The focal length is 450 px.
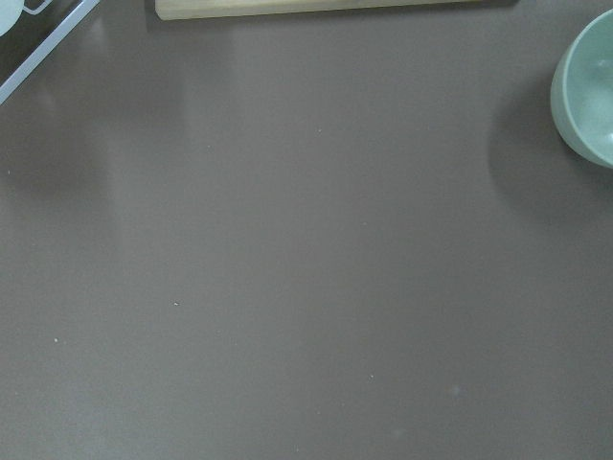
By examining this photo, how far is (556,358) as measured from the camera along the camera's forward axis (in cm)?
40.7

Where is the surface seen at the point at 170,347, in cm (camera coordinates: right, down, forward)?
(-12.0, 10.2, 39.4)

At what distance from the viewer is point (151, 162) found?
0.39 meters

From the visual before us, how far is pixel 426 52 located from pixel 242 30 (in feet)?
0.54

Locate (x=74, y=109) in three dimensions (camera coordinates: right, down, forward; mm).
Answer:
(-204, -108, 390)

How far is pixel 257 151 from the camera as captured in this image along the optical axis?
15.61 inches

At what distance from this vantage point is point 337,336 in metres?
0.40

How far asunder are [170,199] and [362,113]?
0.614 ft

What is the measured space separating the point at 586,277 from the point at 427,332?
156mm

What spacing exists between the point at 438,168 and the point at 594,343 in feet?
0.71

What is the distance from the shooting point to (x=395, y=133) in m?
0.40

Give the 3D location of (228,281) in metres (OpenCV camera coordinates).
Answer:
(-0.070, 0.043, 0.396)

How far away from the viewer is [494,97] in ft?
1.33

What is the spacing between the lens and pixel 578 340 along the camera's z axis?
0.41 m

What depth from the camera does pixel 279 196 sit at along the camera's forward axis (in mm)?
398

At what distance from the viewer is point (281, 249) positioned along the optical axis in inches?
15.66

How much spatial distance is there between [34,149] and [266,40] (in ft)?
0.74

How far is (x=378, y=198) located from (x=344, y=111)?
8.4cm
